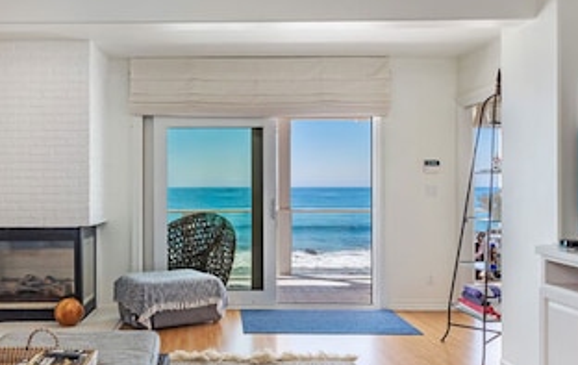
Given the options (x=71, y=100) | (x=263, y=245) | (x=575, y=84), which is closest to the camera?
(x=575, y=84)

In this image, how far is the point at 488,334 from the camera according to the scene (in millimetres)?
4877

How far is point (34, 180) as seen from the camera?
471 centimetres

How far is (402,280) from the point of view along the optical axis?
19.0 feet

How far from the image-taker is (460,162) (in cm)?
582

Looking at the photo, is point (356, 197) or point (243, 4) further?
point (356, 197)

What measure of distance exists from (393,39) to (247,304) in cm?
271

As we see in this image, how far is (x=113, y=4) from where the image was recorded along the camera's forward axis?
3.36 meters

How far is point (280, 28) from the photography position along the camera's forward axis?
3.62 m

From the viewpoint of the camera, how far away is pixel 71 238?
15.6 ft

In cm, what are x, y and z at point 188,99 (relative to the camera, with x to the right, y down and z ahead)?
(-94, -76, 545)

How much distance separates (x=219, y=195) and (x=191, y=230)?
0.43 meters

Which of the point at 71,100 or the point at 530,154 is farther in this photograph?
the point at 71,100

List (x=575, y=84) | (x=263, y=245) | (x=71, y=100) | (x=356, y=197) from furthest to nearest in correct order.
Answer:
(x=356, y=197), (x=263, y=245), (x=71, y=100), (x=575, y=84)

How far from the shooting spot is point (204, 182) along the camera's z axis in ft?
18.8

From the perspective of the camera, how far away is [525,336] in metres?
3.58

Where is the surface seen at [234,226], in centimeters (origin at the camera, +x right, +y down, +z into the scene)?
(-54, 43, 575)

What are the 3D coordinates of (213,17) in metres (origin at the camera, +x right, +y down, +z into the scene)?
(-0.44, -0.93, 3.40)

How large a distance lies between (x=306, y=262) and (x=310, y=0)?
5.12 meters

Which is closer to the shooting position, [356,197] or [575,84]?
[575,84]

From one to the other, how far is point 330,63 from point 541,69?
242 centimetres

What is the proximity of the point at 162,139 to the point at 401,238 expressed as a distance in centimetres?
245

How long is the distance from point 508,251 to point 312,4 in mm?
1886
